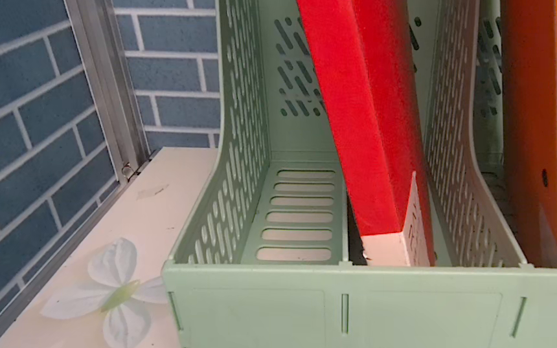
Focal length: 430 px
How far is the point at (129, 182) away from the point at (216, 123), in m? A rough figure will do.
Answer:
0.11
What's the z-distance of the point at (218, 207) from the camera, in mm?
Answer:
277
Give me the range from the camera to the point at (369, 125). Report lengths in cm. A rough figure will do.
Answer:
17
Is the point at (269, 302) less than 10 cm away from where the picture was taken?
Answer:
no
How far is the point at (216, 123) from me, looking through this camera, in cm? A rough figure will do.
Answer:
51
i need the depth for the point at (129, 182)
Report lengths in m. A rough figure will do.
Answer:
0.45
